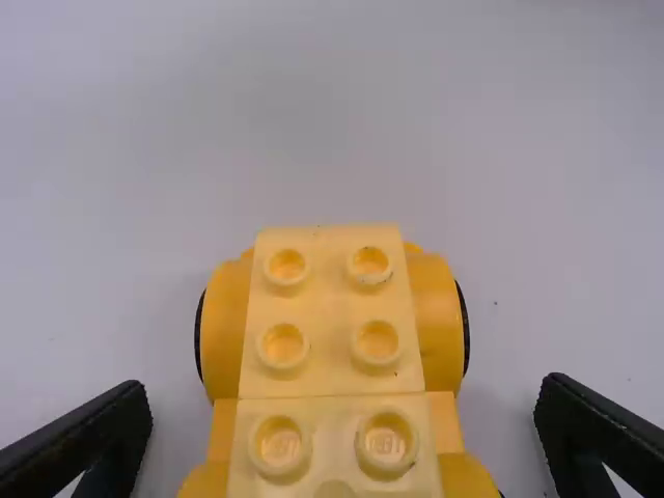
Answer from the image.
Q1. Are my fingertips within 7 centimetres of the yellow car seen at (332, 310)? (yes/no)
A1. yes

